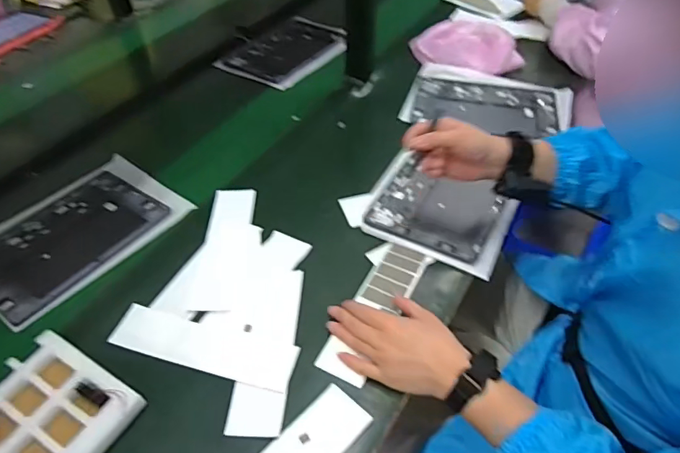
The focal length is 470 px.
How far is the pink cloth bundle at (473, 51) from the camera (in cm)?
97.6
